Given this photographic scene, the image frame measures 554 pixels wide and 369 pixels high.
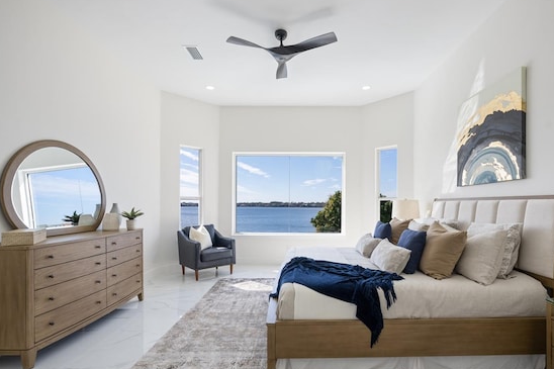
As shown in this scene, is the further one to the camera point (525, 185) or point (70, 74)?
point (70, 74)

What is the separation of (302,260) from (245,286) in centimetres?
181

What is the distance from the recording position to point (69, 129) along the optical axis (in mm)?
3340

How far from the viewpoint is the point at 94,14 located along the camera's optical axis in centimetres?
313

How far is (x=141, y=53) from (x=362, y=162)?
13.1 ft

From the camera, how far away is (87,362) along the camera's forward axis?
8.19ft

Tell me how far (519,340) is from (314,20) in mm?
3172

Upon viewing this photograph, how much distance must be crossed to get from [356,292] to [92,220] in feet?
9.75

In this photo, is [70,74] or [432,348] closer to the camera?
[432,348]

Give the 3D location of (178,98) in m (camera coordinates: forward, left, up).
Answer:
(5.57, 1.71, 1.50)

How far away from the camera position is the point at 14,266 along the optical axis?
2.32 metres

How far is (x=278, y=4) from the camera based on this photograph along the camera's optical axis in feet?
9.53

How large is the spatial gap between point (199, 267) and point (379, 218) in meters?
3.16

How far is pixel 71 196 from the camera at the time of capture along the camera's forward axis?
3.32 meters

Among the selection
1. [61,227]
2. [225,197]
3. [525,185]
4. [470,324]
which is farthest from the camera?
[225,197]

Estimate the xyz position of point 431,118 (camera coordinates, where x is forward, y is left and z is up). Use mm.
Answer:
(4426, -2171, 925)

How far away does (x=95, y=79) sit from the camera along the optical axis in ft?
12.3

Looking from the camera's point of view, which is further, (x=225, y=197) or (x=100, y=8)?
(x=225, y=197)

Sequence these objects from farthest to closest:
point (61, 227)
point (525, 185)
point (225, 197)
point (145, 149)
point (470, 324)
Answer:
1. point (225, 197)
2. point (145, 149)
3. point (61, 227)
4. point (525, 185)
5. point (470, 324)

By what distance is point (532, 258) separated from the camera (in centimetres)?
240

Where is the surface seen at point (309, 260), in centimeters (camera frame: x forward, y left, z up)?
(300, -31, -71)

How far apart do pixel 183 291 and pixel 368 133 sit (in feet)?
13.3

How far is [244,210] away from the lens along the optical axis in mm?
6279
